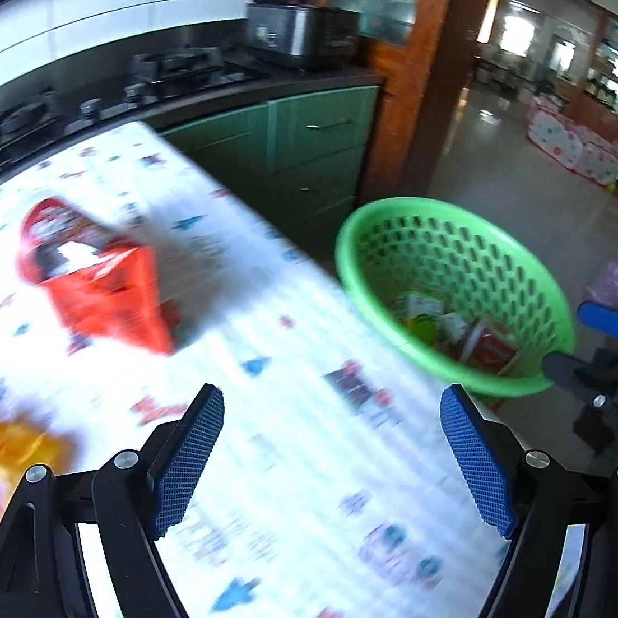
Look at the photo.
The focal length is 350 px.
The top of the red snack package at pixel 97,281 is 3.2 inches above the table.
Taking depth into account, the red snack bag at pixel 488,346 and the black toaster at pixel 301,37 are 32.9 inches apart.
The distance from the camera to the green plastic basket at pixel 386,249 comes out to 17.1 inches.
